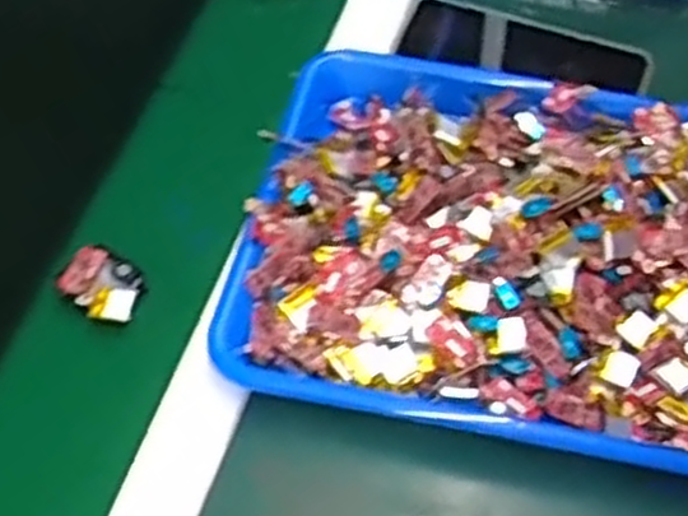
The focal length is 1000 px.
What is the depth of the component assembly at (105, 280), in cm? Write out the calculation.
Endpoints: (61, 271), (132, 318)
True span: about 4.7 cm
Span in pixels = sqrt((132 - 61)^2 + (318 - 271)^2) = 85 px
Depth = focal length * true span / span in pixels = 1000 * 4.7 / 85 = 55.3 cm
